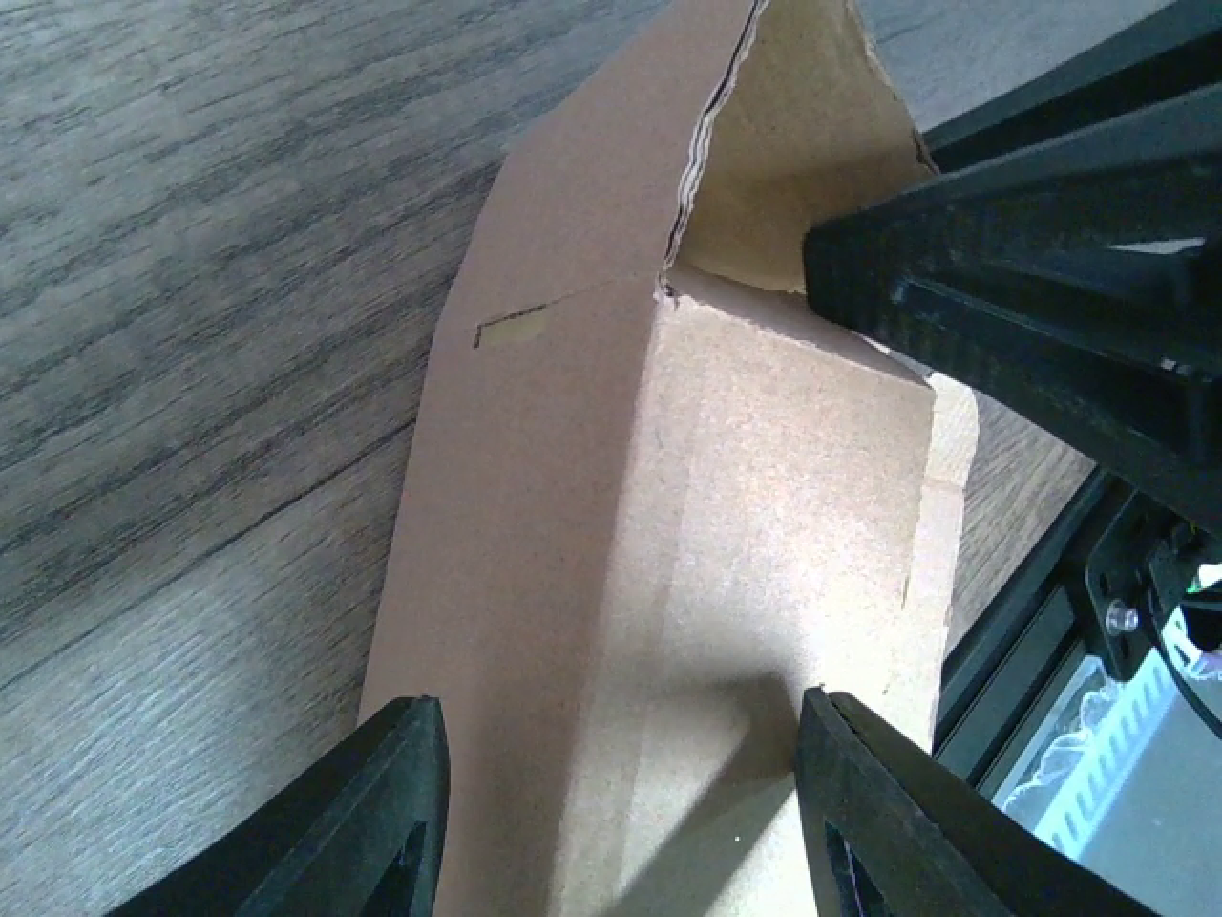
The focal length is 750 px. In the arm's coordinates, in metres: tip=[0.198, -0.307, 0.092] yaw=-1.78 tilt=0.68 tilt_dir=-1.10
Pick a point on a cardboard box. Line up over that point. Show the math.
Cardboard box: at (680, 514)
Where the gripper would land: (623, 737)
Error right in the picture ~ 0.001 m
Error up in the picture ~ 0.030 m
Picture right, in the arm's axes = (cos(yaw), sin(yaw)) = (cos(-1.78), sin(-1.78)) = (-0.208, -0.978)
Picture up, in the arm's axes = (-sin(yaw), cos(yaw)) = (0.978, -0.208)
Move = error right * picture right + error up * picture up = 0.001 * (-0.208, -0.978) + 0.030 * (0.978, -0.208) = (0.029, -0.007) m
New position = tip + move = (0.198, -0.307) + (0.029, -0.007) = (0.227, -0.314) m
Distance to move = sqrt(0.029**2 + (-0.007)**2) = 0.030 m
Lined up before the move (within 0.02 m)? 0.030 >= 0.02, so no
